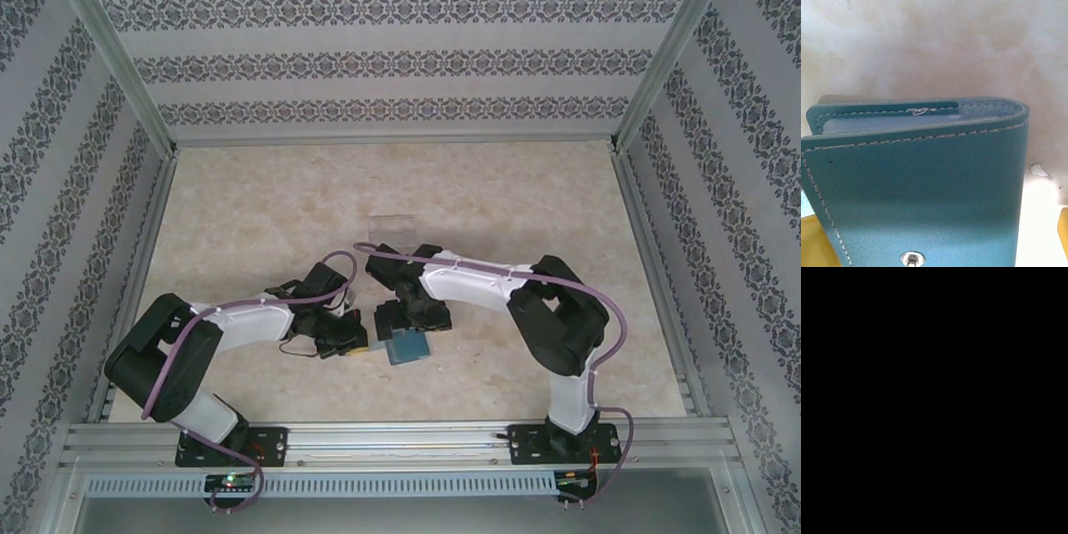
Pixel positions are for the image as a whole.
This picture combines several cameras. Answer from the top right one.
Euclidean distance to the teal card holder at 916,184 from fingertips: 36 mm
